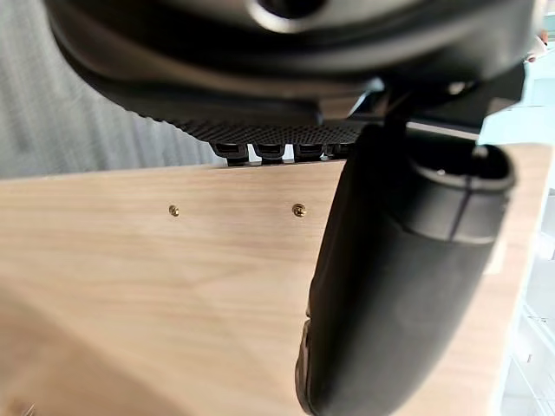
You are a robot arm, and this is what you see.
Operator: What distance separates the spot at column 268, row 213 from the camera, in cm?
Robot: The camera is separated from the spot at column 268, row 213 by 17.0 cm.
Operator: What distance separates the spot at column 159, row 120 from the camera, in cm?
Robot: The camera is separated from the spot at column 159, row 120 by 6.5 cm.
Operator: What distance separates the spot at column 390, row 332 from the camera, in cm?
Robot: The camera is separated from the spot at column 390, row 332 by 5.7 cm.
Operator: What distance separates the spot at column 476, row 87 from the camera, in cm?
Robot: The camera is separated from the spot at column 476, row 87 by 4.7 cm.
